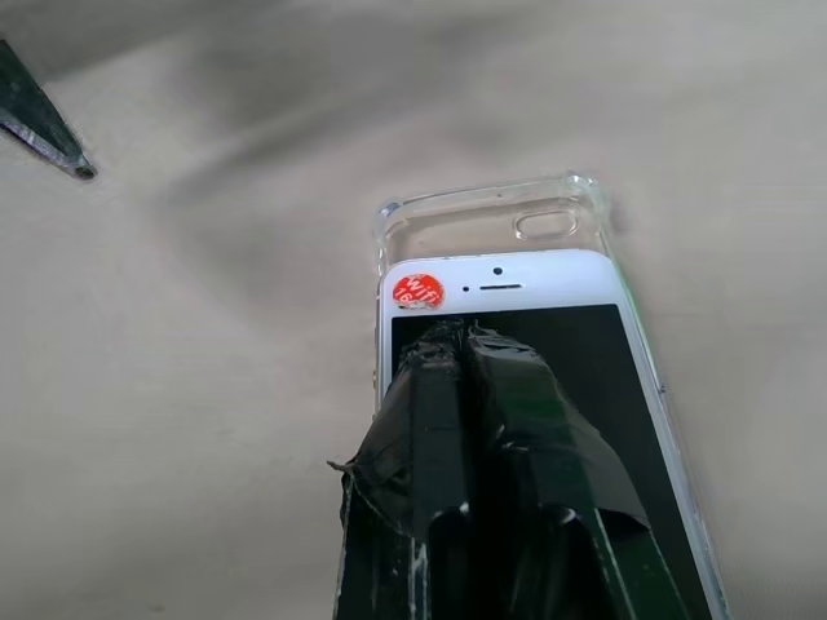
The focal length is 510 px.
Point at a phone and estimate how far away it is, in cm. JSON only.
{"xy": [558, 300], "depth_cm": 11.1}
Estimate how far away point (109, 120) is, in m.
0.17
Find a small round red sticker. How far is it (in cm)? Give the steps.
Location: (415, 291)
Edge pixels: (393, 291), (443, 291)
Span in the image = 443 - 393 = 50 px
Actual span ~ 1.2 cm
Depth = focal length * actual span / span in the image = 510 * 1.2 / 50 = 12.2 cm
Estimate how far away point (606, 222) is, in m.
0.13
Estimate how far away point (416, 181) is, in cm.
14.2
